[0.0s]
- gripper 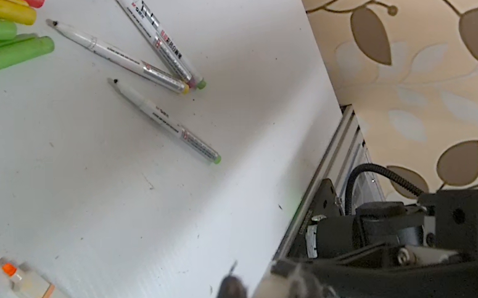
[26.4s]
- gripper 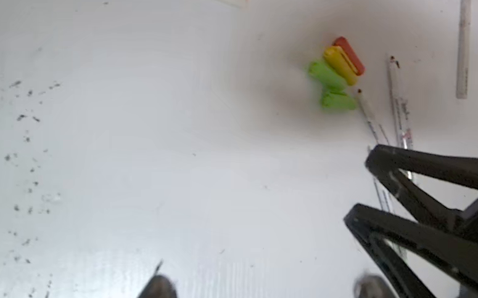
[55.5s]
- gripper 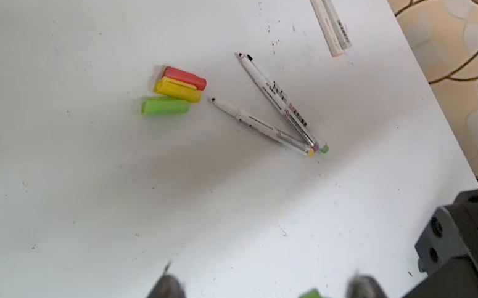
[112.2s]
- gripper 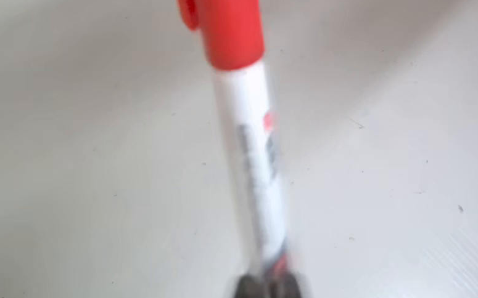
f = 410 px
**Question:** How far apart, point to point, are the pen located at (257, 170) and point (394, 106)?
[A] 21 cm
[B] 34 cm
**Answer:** [B]

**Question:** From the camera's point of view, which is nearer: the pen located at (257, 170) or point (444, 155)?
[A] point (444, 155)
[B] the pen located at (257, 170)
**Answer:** [B]

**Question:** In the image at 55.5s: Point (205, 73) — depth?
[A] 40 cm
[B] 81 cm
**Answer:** [A]

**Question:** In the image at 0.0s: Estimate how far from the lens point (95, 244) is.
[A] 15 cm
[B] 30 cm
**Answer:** [B]

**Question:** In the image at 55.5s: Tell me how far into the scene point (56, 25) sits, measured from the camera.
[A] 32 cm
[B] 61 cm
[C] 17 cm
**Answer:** [A]

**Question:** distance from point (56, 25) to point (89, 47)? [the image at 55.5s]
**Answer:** 3 cm

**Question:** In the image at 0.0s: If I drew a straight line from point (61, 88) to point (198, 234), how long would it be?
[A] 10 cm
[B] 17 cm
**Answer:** [B]

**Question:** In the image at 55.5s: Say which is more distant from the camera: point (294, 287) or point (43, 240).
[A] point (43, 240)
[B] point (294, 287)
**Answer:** [B]

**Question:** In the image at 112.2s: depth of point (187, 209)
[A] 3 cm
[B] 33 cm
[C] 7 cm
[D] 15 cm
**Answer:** [B]

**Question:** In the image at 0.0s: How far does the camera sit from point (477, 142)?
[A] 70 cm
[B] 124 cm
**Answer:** [A]

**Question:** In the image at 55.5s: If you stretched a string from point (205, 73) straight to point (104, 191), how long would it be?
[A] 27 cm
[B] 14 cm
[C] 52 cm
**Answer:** [B]

